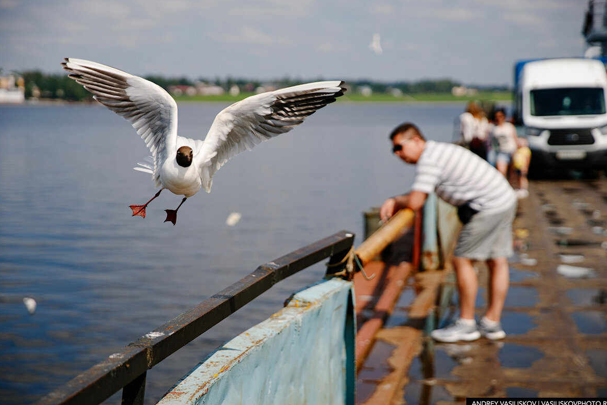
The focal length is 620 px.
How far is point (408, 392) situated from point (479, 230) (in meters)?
1.48

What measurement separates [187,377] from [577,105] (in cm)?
1733

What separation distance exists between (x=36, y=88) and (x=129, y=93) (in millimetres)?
3576

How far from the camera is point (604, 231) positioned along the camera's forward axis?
9.89 meters

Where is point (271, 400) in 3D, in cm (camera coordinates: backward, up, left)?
(-255, -82, 13)

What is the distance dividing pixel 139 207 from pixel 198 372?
1.57m

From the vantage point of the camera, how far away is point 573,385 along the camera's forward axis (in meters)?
4.43

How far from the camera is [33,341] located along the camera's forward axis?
971 cm

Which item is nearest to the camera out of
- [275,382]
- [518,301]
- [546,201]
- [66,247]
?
[275,382]

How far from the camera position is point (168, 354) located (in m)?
1.99

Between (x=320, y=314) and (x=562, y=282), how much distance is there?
5.01 meters

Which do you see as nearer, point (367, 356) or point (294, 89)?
point (294, 89)

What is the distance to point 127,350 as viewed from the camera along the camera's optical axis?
1.77 meters

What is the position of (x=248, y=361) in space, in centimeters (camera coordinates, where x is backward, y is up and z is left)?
(-231, -59, 20)

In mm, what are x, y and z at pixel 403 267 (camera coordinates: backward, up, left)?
(-7657, -809, -1237)

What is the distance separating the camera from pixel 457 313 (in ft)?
20.3

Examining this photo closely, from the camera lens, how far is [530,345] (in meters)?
5.26

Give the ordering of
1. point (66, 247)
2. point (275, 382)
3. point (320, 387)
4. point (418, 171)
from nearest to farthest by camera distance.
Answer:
1. point (275, 382)
2. point (320, 387)
3. point (418, 171)
4. point (66, 247)

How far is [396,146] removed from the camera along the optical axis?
4.90 meters

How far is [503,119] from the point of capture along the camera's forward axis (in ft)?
42.7

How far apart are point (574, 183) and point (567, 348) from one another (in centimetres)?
1219

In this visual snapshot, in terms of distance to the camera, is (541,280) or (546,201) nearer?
(541,280)

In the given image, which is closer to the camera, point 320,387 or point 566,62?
point 320,387
